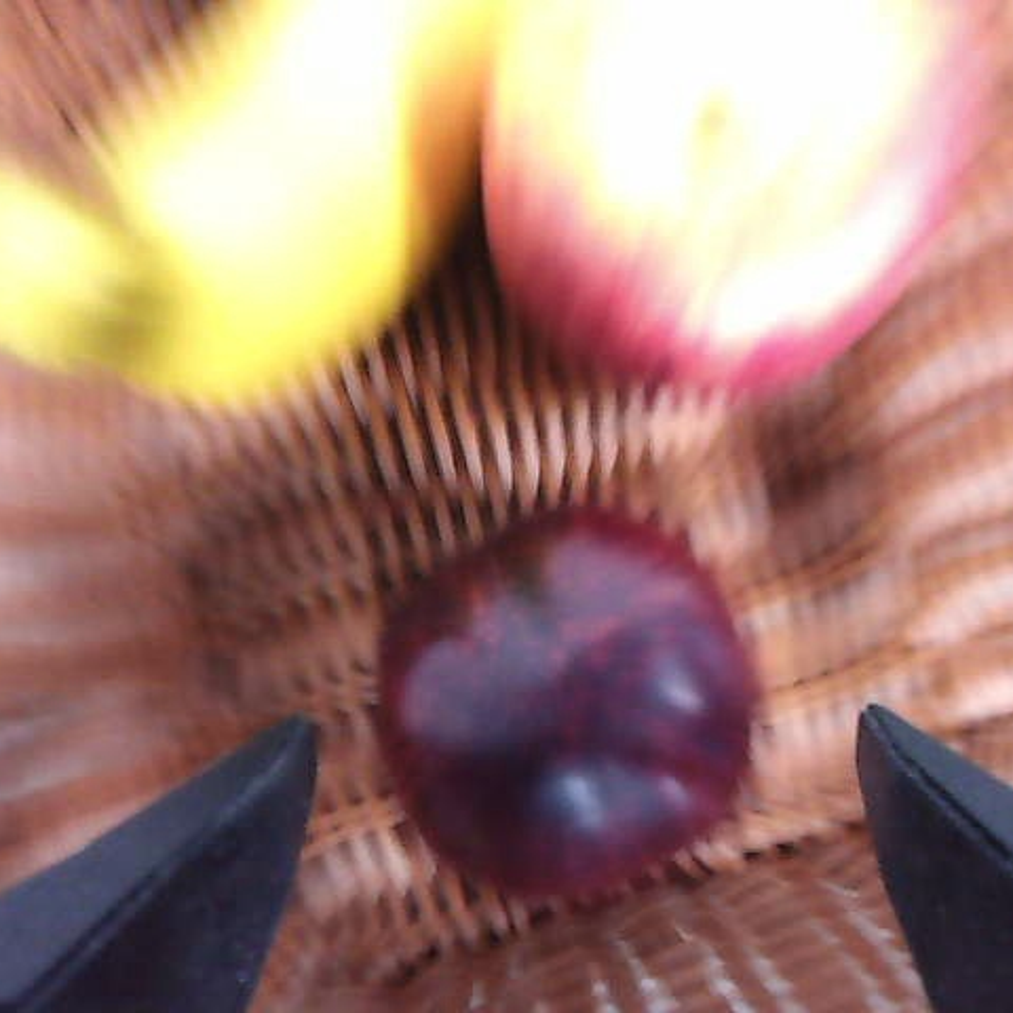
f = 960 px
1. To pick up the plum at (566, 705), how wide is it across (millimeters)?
approximately 57mm
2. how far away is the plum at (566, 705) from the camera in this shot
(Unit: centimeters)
approximately 13.2cm
